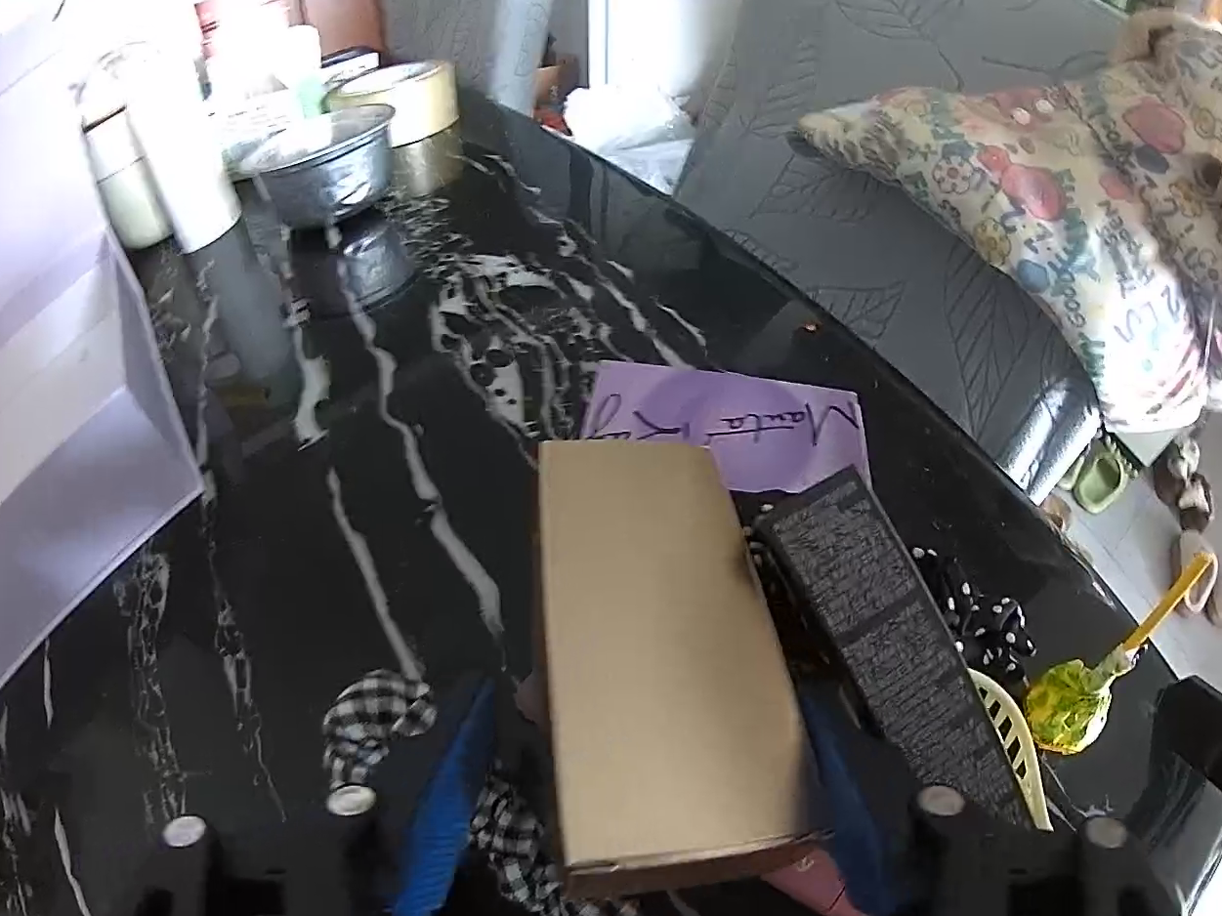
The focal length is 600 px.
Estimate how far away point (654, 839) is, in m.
0.09
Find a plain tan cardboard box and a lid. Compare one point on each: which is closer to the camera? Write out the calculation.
Plain tan cardboard box: at (677, 730), depth ≈ 9.9 cm
Lid: at (313, 141), depth ≈ 28.1 cm
Comparison: 9.9 < 28.1
Closer to the camera: plain tan cardboard box
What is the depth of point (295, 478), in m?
0.19
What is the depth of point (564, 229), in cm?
27.5
